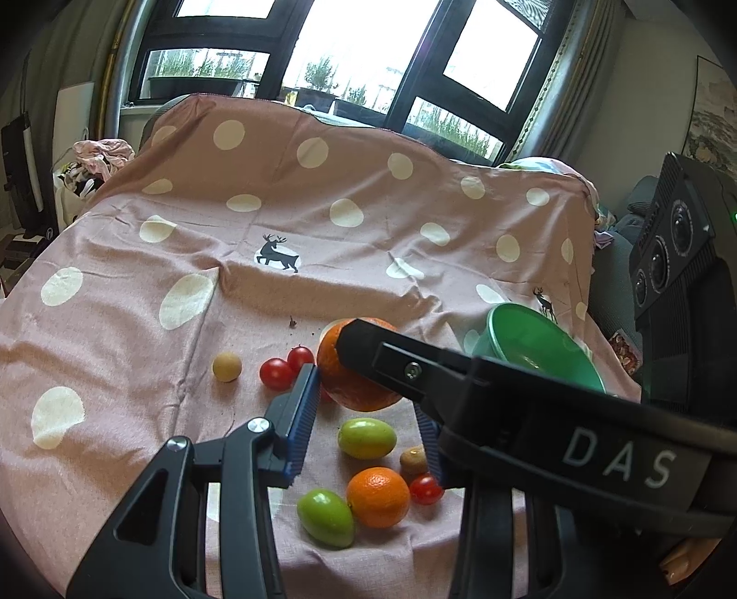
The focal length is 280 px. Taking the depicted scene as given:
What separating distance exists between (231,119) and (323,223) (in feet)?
1.055

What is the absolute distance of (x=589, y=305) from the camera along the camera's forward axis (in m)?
0.639

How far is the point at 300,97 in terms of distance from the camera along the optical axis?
1.004 metres

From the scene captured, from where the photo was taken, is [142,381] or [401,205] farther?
[401,205]

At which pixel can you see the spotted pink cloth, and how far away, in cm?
(138, 258), 26.2 cm

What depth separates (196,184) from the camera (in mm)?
451

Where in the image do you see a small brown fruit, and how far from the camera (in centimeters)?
(413,460), 19.7 centimeters

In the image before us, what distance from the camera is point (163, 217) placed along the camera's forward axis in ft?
1.137

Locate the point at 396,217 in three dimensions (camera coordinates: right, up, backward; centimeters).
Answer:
(5.5, 17.1, -55.9)

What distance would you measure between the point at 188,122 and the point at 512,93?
1.516 metres

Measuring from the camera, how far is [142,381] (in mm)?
169

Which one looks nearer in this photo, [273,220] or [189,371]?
[189,371]

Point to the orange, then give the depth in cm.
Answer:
(354, 382), 10.4 cm

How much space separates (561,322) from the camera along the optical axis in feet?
1.855

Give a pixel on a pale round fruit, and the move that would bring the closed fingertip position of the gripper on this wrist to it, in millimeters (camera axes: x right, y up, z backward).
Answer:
[225, 366], offset (-119, -20, -80)

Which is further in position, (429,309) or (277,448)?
(429,309)

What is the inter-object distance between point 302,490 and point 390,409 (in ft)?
0.376

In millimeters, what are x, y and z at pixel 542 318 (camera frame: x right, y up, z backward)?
(250, -24, -352)

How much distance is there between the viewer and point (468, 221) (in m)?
0.623

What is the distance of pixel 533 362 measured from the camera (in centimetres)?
35.2

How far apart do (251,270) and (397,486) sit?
25.7cm
